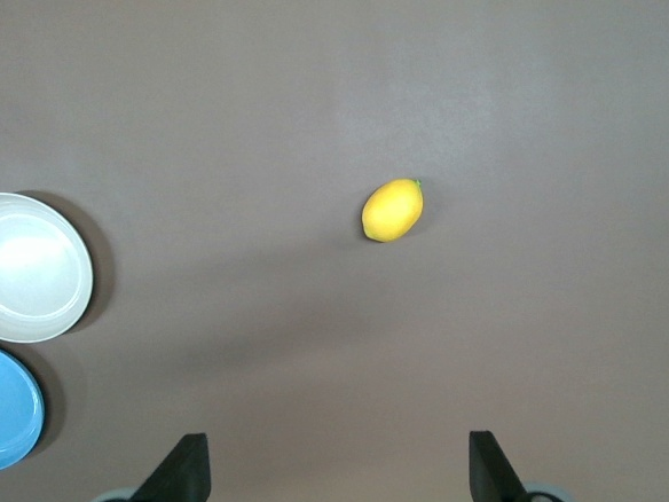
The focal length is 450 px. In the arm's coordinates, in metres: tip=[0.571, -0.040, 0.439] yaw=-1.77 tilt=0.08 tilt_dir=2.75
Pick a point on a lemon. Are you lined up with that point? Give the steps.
Lemon: at (393, 209)
Going straight down, the gripper lands at: (362, 259)
Error right in the image ≈ 0.038 m
Error up in the image ≈ 0.068 m
Image right, in the arm's axes = (cos(yaw), sin(yaw)) = (cos(-1.77), sin(-1.77)) = (-0.198, -0.980)
Image up, in the arm's axes = (-sin(yaw), cos(yaw)) = (0.980, -0.198)
Move = error right · image right + error up · image up = 0.038 · (-0.198, -0.980) + 0.068 · (0.980, -0.198) = (0.059, -0.051) m
Target = tip + move = (0.571, -0.040) + (0.059, -0.051) = (0.630, -0.091) m
Length of the move = √(0.059² + (-0.051)²) = 0.078 m
Lined up (within 0.02 m)? 0.078 ≥ 0.02, so no
